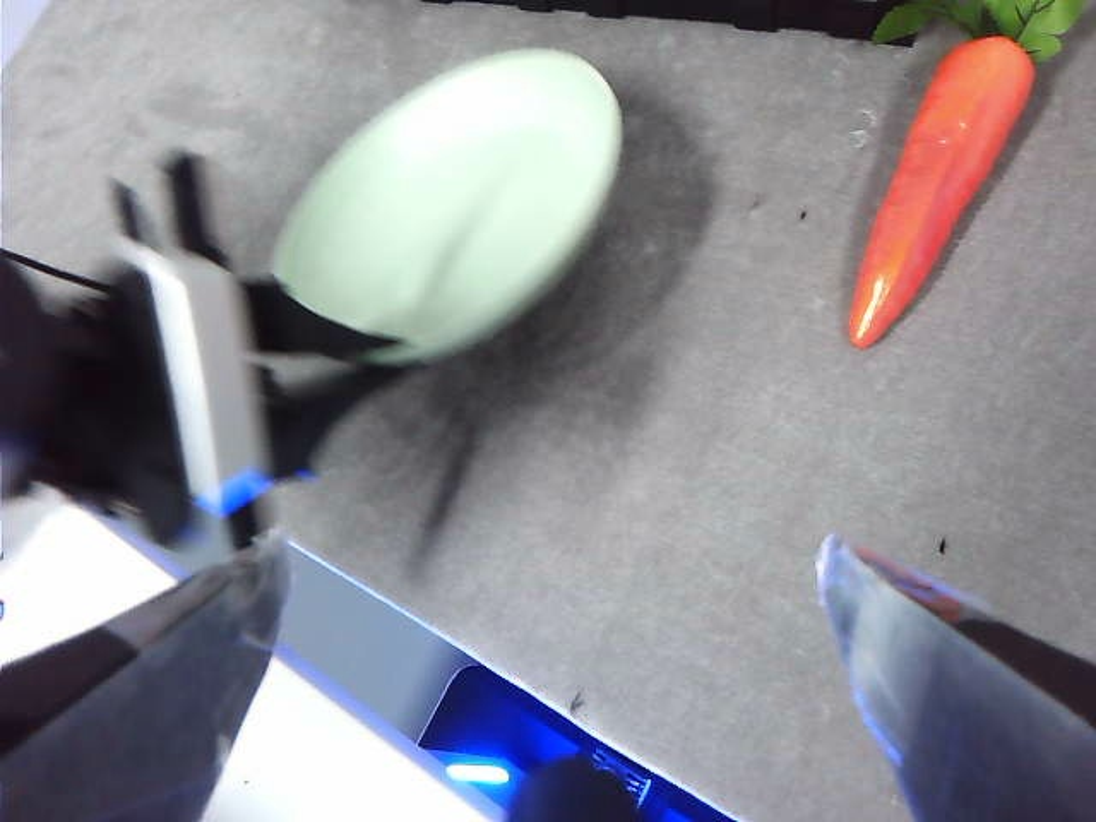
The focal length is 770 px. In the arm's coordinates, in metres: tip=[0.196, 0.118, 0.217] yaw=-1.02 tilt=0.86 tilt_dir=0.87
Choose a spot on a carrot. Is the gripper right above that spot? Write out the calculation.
Carrot: at (934, 180)
Where the gripper would land: (730, 679)
Error right in the picture: about 0.105 m
Error up in the picture: about 0.188 m
Picture right, in the arm's axes = (cos(yaw), sin(yaw)) = (cos(-1.02), sin(-1.02)) = (0.523, -0.852)
Picture up, in the arm's axes = (-sin(yaw), cos(yaw)) = (0.852, 0.523)
Move = error right * picture right + error up * picture up = 0.105 * (0.523, -0.852) + 0.188 * (0.852, 0.523) = (0.215, 0.009) m
Target = tip + move = (0.196, 0.118) + (0.215, 0.009) = (0.411, 0.127) m
Length of the move = sqrt(0.215^2 + 0.009^2) = 0.215 m
Lined up (within 0.02 m)? 0.215 >= 0.02, so no
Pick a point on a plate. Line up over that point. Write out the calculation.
Plate: at (454, 197)
Where the gripper would land: (730, 679)
Error right in the picture: about -0.124 m
Error up in the picture: about 0.251 m
Picture right, in the arm's axes = (cos(yaw), sin(yaw)) = (cos(-1.02), sin(-1.02)) = (0.523, -0.852)
Picture up, in the arm's axes = (-sin(yaw), cos(yaw)) = (0.852, 0.523)
Move = error right * picture right + error up * picture up = -0.124 * (0.523, -0.852) + 0.251 * (0.852, 0.523) = (0.149, 0.237) m
Target = tip + move = (0.196, 0.118) + (0.149, 0.237) = (0.345, 0.355) m
Length of the move = sqrt(0.149^2 + 0.237^2) = 0.280 m
Lined up to begin with (within 0.02 m)? 0.280 >= 0.02, so no
